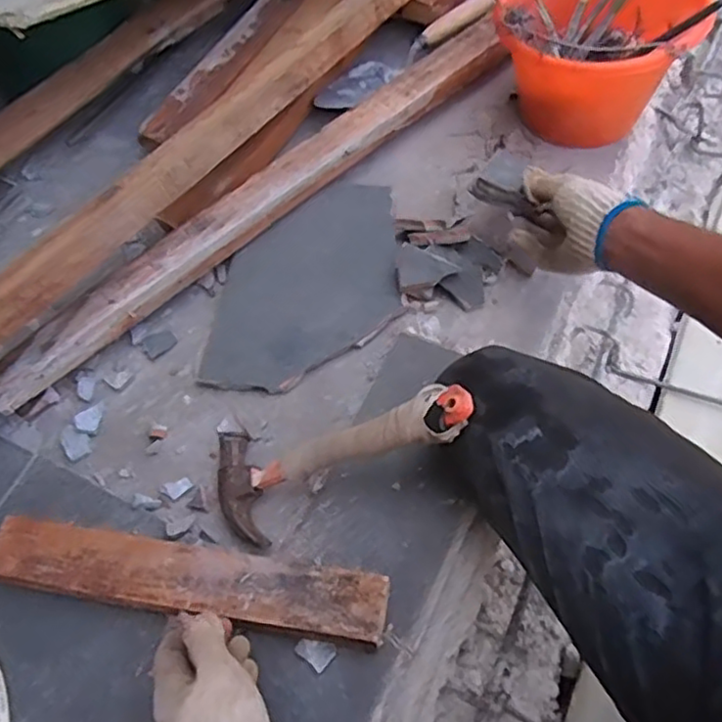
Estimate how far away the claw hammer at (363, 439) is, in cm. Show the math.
Edges: (218, 478), (470, 418)
Real size parallel to the image plane ≈ 24.7 cm
Apparent size = √((470 - 218)² + (478 - 418)²) = 259 px
Focal length ≈ 660 px
Depth = focal length × real size / apparent size = 660 × 24.7 / 259 = 62.9 cm
